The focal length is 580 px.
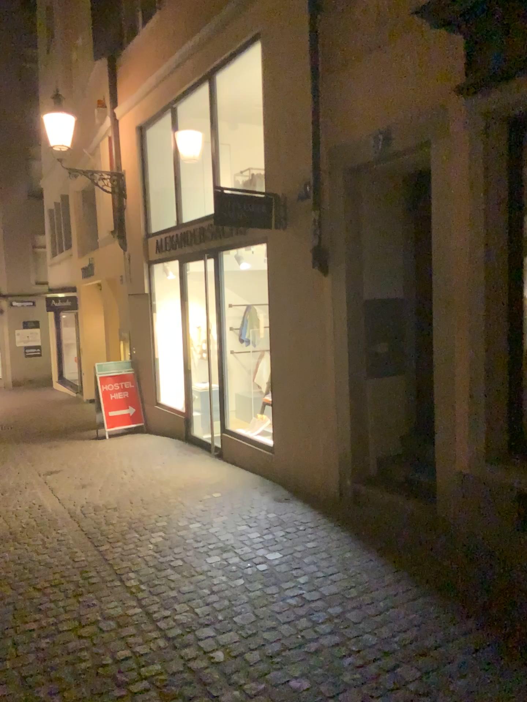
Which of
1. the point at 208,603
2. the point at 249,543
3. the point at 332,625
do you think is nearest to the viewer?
the point at 332,625

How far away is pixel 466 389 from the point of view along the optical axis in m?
3.70

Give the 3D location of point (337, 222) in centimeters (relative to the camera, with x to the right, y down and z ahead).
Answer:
(61, -99, 474)

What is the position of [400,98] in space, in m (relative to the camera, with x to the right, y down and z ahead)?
(0.95, -1.68, 4.00)

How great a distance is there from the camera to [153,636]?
303 cm

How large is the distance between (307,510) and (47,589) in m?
2.12

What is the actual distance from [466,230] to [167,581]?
288 cm

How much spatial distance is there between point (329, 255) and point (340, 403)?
124 cm

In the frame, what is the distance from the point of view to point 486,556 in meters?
3.59

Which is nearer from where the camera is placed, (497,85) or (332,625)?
(332,625)

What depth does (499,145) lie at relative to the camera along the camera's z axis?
3389 mm

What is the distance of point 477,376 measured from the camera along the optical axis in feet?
11.9

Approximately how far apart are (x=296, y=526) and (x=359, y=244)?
2.30m

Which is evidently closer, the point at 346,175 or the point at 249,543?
the point at 249,543

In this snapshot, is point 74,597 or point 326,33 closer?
point 74,597

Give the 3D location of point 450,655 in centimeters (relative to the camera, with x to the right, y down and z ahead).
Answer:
(86, 143, 266)

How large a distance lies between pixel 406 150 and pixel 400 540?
107 inches

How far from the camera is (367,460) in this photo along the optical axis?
16.0 feet

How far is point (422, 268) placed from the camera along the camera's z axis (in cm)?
490

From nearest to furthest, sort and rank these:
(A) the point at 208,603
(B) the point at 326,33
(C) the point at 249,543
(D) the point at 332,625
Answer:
1. (D) the point at 332,625
2. (A) the point at 208,603
3. (C) the point at 249,543
4. (B) the point at 326,33

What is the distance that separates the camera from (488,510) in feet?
11.9

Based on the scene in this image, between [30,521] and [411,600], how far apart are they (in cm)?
320

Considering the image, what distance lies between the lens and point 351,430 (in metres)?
4.83
